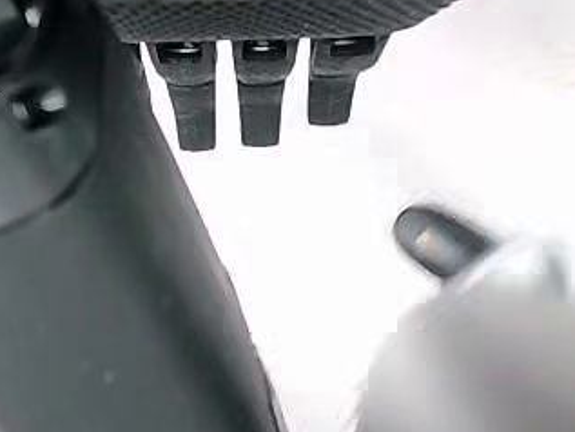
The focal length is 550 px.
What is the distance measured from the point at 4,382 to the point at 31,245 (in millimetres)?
22

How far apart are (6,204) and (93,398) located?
0.103 feet

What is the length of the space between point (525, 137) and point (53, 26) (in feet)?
1.933

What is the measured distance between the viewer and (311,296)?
0.608 metres

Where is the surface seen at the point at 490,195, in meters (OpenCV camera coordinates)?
(0.198, -0.022, 0.591)

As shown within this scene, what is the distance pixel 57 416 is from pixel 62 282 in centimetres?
2.2

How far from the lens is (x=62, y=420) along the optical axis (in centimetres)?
7.4

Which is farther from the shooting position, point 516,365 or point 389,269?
point 389,269

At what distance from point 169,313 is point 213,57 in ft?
0.260

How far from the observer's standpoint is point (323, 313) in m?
0.607

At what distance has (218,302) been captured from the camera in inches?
3.25

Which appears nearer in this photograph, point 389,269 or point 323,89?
point 323,89

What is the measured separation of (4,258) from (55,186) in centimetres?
1.1

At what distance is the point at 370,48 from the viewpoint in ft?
0.405

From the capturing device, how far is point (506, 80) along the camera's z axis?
588 mm

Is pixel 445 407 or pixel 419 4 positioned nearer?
pixel 419 4

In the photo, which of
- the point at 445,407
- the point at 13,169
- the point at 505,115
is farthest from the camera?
the point at 505,115

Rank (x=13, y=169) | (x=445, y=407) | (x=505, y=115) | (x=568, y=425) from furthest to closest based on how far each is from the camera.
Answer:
(x=505, y=115), (x=445, y=407), (x=568, y=425), (x=13, y=169)

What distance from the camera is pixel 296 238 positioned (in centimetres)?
61.0

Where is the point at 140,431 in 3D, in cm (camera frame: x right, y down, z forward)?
(-2.1, 3.1, 7.9)

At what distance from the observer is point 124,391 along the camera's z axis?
75 mm

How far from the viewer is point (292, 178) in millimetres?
611

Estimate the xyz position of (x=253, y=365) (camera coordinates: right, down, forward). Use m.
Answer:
(-0.006, 0.025, 0.092)
